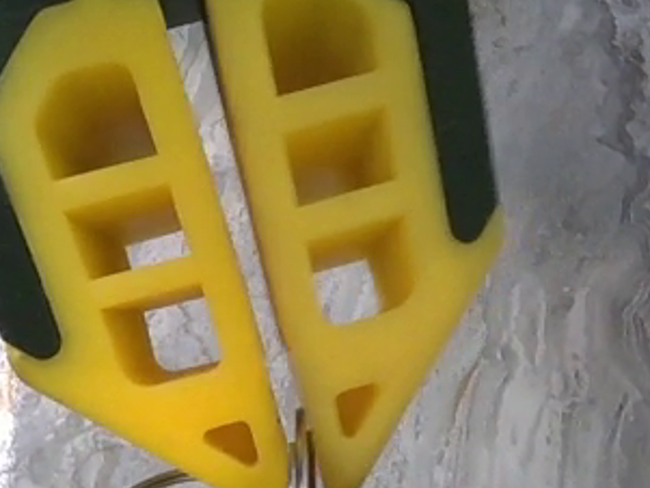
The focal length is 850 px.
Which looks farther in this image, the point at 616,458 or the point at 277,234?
the point at 616,458

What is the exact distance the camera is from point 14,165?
82 millimetres

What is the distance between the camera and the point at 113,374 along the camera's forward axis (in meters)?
0.09

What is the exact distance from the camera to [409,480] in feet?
0.96

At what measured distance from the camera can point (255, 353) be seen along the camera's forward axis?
9.0 cm

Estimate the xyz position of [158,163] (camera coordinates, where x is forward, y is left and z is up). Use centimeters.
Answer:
(8.4, 1.7, 0.8)

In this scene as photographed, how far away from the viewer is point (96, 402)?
0.09m

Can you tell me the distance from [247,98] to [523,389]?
24.9cm

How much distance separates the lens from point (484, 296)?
0.33m

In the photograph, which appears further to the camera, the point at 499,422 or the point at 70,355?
the point at 499,422

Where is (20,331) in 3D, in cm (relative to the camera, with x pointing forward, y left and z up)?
(8.6, 3.2, -0.9)

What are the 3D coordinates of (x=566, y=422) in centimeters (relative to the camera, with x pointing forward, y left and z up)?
(30.6, -8.7, -6.4)

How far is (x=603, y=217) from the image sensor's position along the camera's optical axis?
1.133ft

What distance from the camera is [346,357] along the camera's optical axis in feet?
0.30

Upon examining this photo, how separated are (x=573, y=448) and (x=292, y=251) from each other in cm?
24.3

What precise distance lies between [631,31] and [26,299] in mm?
365

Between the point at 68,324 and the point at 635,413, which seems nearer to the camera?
the point at 68,324

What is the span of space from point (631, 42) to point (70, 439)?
29.5 cm

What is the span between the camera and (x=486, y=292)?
1.074 ft
